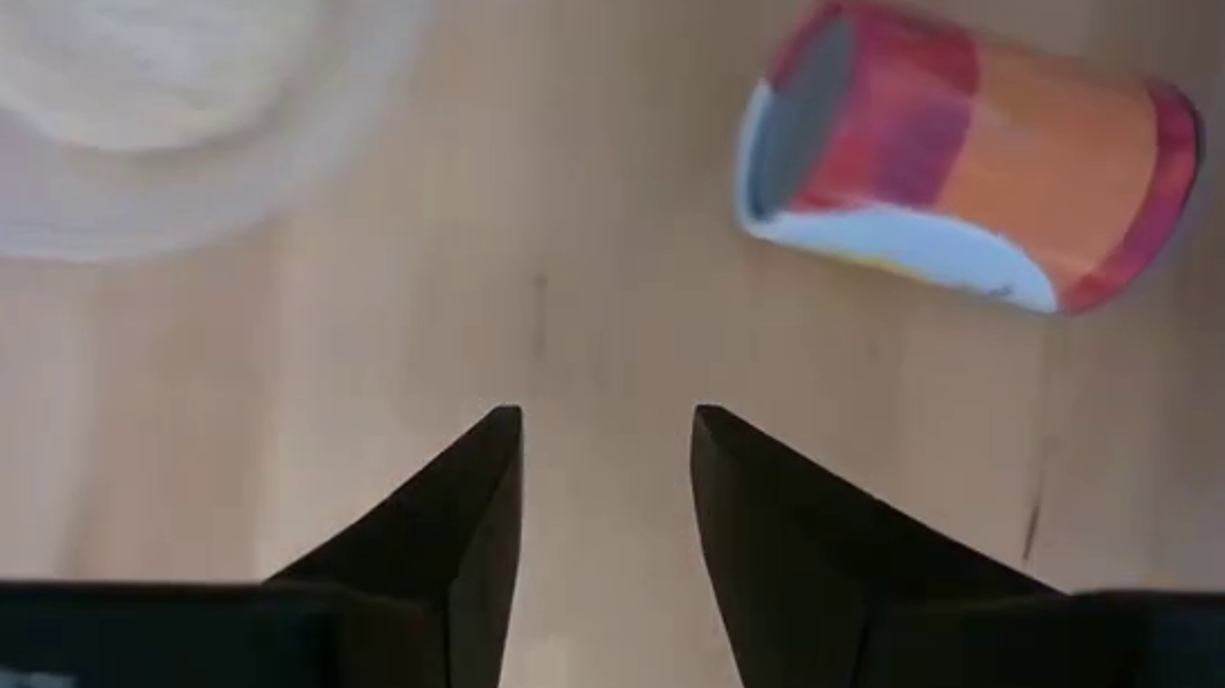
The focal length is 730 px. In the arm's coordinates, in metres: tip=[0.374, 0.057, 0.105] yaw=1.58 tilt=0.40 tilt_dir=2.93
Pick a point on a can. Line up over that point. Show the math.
Can: at (963, 163)
Going straight down, the gripper lands at: (540, 387)
Gap right in the picture ≈ 0.090 m
Gap up in the picture ≈ 0.053 m
Picture right, in the arm's axes = (cos(yaw), sin(yaw)) = (cos(1.58), sin(1.58)) = (-0.009, 1.000)
Picture up, in the arm's axes = (-sin(yaw), cos(yaw)) = (-1.000, -0.009)
Move = gap right * picture right + gap up * picture up = 0.090 * (-0.009, 1.000) + 0.053 * (-1.000, -0.009) = (-0.054, 0.090) m
Target = tip + move = (0.374, 0.057) + (-0.054, 0.090) = (0.320, 0.147) m
Distance to move = sqrt((-0.054)^2 + 0.090^2) = 0.105 m
Lined up to begin with (within 0.02 m)? 0.105 >= 0.02, so no
